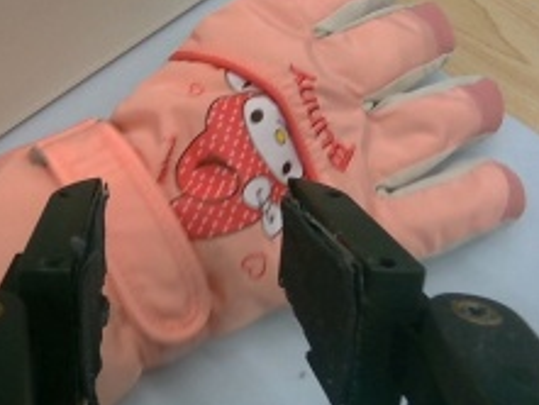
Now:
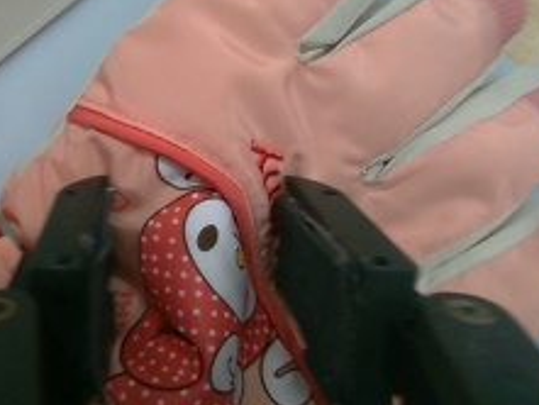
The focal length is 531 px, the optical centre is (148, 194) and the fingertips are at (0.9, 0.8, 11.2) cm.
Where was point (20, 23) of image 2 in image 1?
[126, 36]
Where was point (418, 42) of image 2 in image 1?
[384, 37]
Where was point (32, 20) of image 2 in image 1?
[134, 35]
